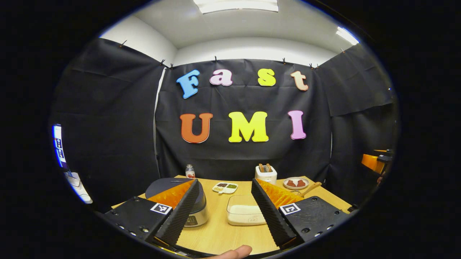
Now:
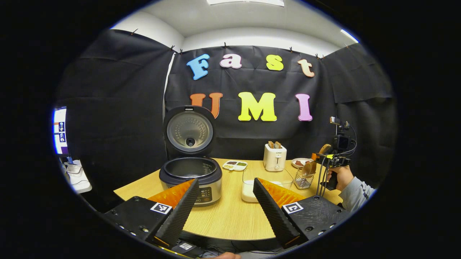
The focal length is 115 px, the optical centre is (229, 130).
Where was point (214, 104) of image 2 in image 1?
[204, 125]
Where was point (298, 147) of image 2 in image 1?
[289, 168]
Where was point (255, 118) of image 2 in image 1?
[246, 139]
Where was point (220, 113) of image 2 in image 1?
[210, 135]
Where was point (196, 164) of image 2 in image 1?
hidden
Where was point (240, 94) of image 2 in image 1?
[230, 114]
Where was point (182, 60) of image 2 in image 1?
[173, 76]
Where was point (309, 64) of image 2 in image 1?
[303, 76]
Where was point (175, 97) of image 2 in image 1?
[165, 116]
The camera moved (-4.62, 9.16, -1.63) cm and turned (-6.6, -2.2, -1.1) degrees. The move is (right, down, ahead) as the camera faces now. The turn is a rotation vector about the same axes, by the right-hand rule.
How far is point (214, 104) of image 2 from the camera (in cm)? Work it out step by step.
In image 1: (204, 125)
Lens distortion: too large to triangulate
Depth ≈ 97.4 cm
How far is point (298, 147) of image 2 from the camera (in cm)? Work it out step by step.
In image 1: (289, 168)
Lens distortion: too large to triangulate
Depth ≈ 86.8 cm
